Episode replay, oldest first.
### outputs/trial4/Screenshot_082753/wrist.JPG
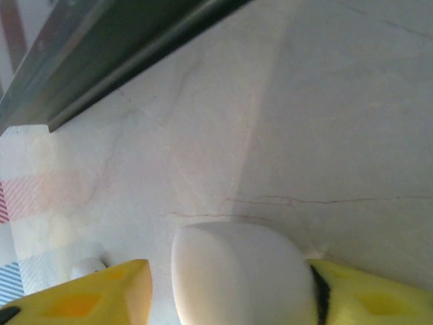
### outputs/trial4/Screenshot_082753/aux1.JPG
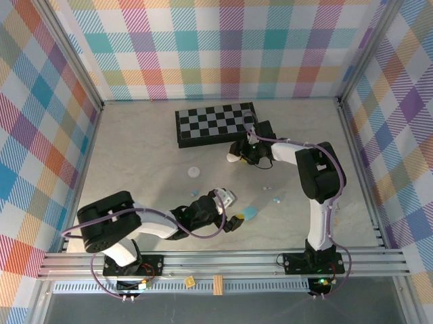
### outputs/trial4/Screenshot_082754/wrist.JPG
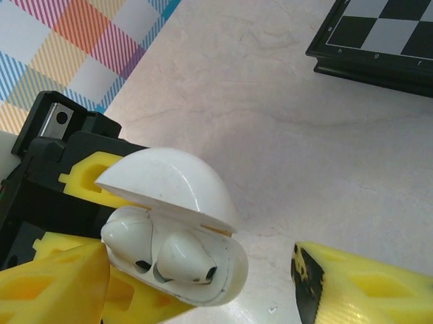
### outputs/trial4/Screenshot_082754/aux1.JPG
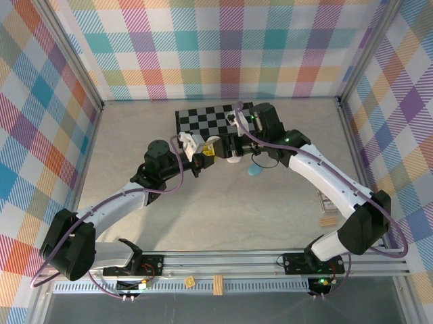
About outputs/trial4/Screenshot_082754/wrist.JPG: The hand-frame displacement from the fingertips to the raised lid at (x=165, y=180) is 0.009 metres left, 0.031 metres up and 0.003 metres back.
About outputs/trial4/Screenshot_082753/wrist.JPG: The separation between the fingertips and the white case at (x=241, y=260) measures 0.017 metres.
